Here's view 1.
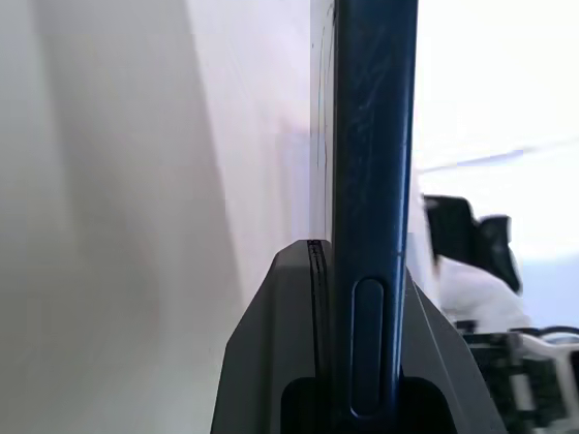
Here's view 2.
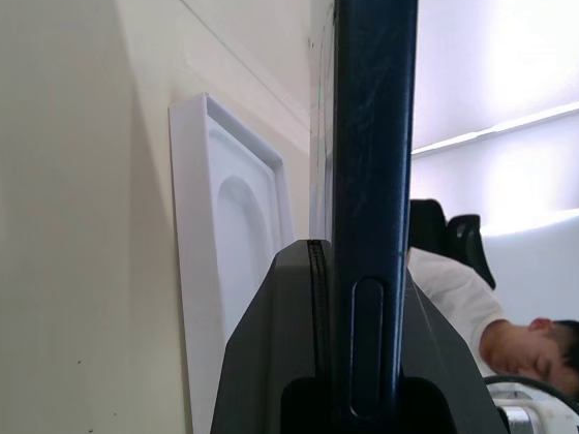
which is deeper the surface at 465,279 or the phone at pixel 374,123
The surface at 465,279
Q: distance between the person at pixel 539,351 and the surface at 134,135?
1007 mm
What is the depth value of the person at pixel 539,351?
895 mm
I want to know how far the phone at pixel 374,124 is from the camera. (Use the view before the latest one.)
54 mm
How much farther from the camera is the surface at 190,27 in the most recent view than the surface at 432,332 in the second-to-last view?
217 mm
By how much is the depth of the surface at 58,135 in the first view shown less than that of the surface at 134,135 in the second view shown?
73 mm
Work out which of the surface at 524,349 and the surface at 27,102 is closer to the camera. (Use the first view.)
The surface at 27,102
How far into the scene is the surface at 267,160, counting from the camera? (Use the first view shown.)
258 mm
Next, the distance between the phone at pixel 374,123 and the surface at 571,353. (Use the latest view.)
1075 mm
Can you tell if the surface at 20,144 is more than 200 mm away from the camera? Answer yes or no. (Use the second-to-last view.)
No
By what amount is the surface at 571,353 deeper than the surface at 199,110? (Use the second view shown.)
654 mm
